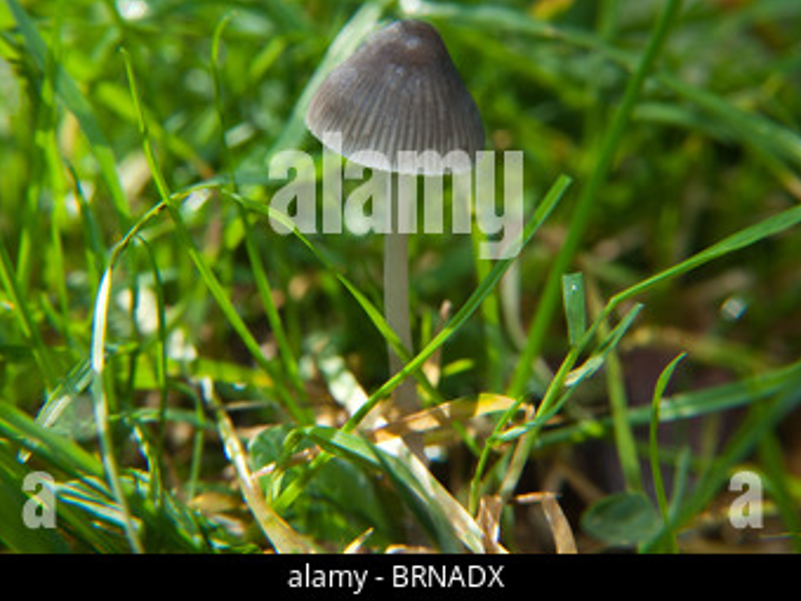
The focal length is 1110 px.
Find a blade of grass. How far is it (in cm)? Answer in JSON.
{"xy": [203, 269], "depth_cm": 11.1}
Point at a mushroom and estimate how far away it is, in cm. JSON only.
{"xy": [396, 140], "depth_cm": 11.0}
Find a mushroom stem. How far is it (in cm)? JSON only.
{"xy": [399, 312], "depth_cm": 11.7}
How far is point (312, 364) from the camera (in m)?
0.136
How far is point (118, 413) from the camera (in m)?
0.115
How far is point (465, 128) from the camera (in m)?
0.113
